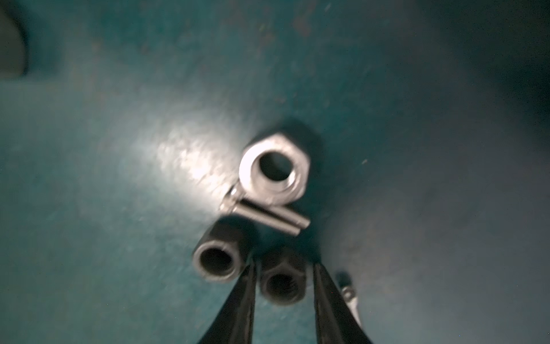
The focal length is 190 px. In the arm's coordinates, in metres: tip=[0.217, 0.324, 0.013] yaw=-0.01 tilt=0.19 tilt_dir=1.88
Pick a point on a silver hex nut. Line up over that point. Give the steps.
Silver hex nut: at (275, 171)
Where the gripper would land: (280, 275)
Error right in the picture ≈ -0.002 m
Error up in the picture ≈ 0.050 m
Picture right, in the arm's axes = (cos(yaw), sin(yaw)) = (cos(-0.01), sin(-0.01)) = (1.000, -0.010)
Picture up, in the arm's axes = (-sin(yaw), cos(yaw)) = (0.010, 1.000)
Move = error right * picture right + error up * picture up = -0.002 * (1.000, -0.010) + 0.050 * (0.010, 1.000) = (-0.002, 0.050) m
Target = tip + move = (0.217, 0.324) + (-0.002, 0.050) = (0.215, 0.374) m
Length of the move = sqrt((-0.002)^2 + 0.050^2) = 0.050 m
Lined up already (within 0.02 m)? 0.050 >= 0.02, so no
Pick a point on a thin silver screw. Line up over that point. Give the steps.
Thin silver screw: at (267, 220)
Where the gripper would land: (280, 275)
Error right in the picture ≈ -0.006 m
Error up in the picture ≈ 0.031 m
Picture right, in the arm's axes = (cos(yaw), sin(yaw)) = (cos(-0.01), sin(-0.01)) = (1.000, -0.010)
Picture up, in the arm's axes = (-sin(yaw), cos(yaw)) = (0.010, 1.000)
Move = error right * picture right + error up * picture up = -0.006 * (1.000, -0.010) + 0.031 * (0.010, 1.000) = (-0.006, 0.031) m
Target = tip + move = (0.217, 0.324) + (-0.006, 0.031) = (0.211, 0.355) m
Length of the move = sqrt((-0.006)^2 + 0.031^2) = 0.032 m
Lined up already (within 0.02 m)? 0.032 >= 0.02, so no
